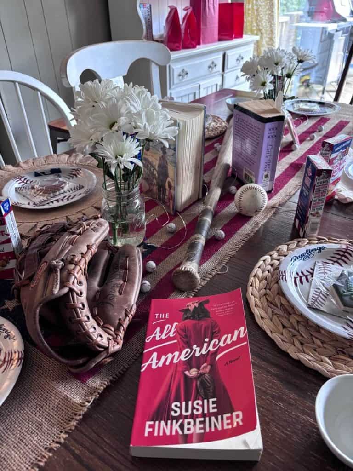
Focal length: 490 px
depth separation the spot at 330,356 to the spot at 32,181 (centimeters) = 43.7
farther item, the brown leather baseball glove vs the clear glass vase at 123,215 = clear glass vase
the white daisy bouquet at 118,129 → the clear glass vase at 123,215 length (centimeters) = 20.3
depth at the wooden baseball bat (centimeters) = 110.3
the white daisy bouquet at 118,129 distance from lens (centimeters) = 86.3
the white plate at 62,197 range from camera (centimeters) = 117.1
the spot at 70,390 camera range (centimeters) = 77.1
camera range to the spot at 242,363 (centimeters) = 77.5
